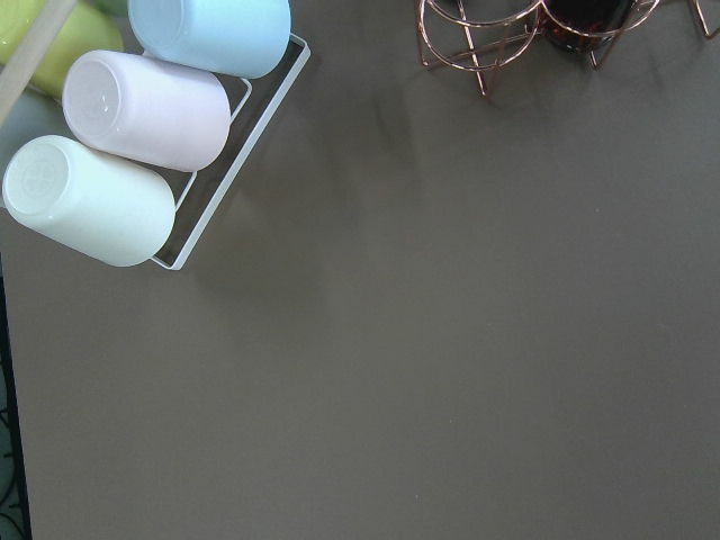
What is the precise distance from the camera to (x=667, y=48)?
419mm

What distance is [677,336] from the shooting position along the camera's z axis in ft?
1.313

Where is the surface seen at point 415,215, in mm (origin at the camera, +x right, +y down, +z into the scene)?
(46, -48, 437)

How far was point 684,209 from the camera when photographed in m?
0.407

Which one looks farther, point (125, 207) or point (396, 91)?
point (396, 91)

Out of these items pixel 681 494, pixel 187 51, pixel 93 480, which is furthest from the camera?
pixel 93 480

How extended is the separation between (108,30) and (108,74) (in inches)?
4.32

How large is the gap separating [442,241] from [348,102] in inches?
5.76

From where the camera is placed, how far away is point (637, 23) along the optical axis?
1.252 feet

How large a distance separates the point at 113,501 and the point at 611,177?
499mm

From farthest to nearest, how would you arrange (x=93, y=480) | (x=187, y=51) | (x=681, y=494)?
(x=93, y=480) → (x=681, y=494) → (x=187, y=51)

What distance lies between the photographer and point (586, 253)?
1.361 feet

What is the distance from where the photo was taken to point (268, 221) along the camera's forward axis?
45.5cm

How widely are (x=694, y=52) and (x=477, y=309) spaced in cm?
26.9

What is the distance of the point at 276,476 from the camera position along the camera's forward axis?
0.435 m

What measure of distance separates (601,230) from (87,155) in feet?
1.218

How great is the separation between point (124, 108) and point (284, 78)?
0.598ft

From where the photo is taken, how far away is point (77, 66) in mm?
310

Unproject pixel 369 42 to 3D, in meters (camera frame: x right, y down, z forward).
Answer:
(0.008, -0.201, 0.456)

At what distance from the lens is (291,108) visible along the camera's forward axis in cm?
46.1

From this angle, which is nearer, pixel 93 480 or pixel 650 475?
pixel 650 475

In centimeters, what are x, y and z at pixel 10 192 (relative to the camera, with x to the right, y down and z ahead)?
(-20.9, -4.8, 31.1)

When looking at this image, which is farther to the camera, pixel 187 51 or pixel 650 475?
pixel 650 475
